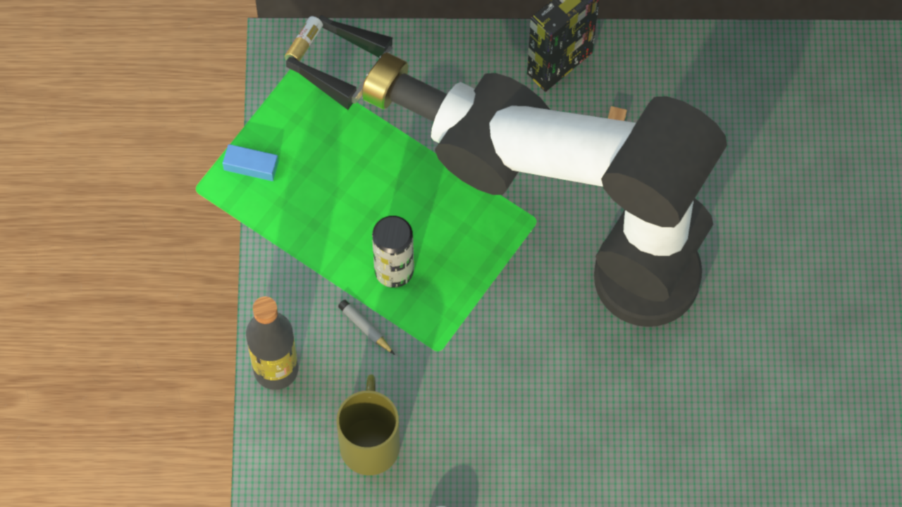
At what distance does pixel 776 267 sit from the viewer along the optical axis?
3503 millimetres

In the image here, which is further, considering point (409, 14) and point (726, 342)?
point (409, 14)

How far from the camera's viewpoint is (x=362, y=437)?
340.9 cm

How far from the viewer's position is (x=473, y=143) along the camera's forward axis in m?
3.33

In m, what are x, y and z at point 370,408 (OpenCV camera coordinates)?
(-0.105, 0.201, 3.378)

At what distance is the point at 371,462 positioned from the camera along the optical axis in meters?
3.34

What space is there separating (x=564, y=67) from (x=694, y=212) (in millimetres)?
351

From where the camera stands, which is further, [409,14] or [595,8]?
[409,14]

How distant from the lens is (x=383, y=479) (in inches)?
133.56

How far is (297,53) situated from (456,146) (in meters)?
0.26

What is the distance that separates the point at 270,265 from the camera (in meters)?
3.50

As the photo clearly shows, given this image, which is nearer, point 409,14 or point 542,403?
point 542,403

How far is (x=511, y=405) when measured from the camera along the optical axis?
135.04 inches

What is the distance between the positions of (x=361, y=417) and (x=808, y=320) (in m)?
0.61

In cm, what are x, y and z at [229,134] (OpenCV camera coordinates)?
(-36.5, -19.6, 429.3)

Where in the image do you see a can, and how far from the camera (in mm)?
[393,251], 3368 mm

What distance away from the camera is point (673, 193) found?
10.123 ft

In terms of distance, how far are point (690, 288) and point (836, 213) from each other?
24.2 cm

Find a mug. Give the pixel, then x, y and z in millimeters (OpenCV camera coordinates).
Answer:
(368, 431), at (-108, 233, 3412)
